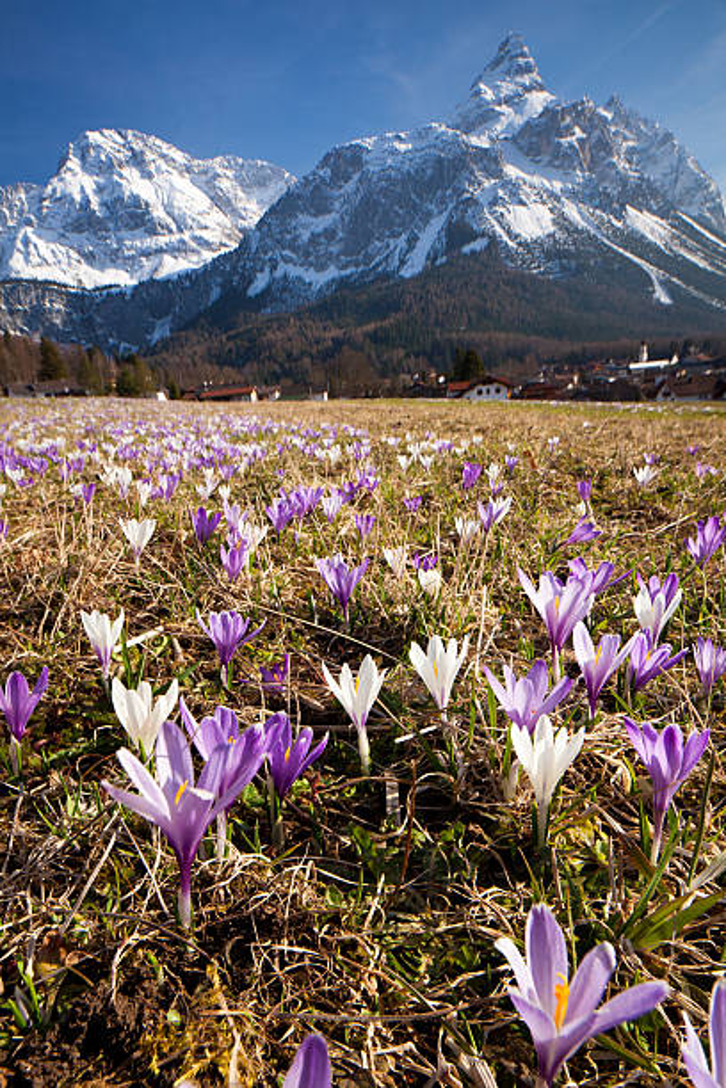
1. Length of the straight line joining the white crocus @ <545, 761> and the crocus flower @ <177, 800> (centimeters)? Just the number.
21.6
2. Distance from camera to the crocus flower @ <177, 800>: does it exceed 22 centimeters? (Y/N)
Y.
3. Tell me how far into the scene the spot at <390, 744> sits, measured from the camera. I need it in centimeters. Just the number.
39.5
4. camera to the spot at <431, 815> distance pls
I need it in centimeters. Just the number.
38.6
